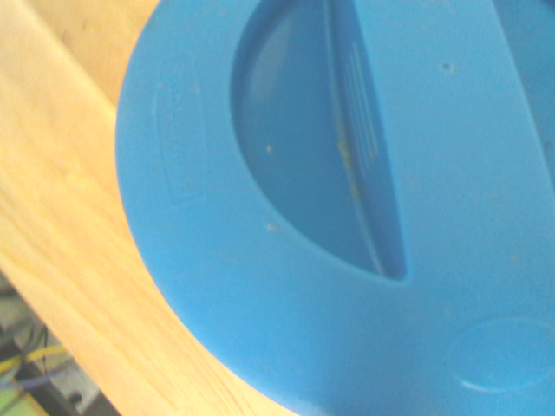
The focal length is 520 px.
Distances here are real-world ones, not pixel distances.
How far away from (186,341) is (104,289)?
0.076 meters

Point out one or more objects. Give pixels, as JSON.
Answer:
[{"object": "smooth matt blue plastic lid", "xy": [347, 217]}]

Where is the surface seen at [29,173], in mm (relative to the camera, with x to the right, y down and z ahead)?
(-190, -22, 406)

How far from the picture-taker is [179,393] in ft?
1.403

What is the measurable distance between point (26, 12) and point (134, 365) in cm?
28.1

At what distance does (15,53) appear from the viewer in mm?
393

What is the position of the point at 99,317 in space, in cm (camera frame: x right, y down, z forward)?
(-14.2, 9.1, 42.1)

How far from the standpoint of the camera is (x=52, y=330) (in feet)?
1.390

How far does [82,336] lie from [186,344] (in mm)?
83

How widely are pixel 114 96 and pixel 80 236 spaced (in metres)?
0.111

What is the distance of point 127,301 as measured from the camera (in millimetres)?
416

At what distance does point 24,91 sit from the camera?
0.397 m

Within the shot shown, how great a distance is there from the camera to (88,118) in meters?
0.399

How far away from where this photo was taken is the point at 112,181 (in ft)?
1.329

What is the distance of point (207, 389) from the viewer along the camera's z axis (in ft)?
1.399
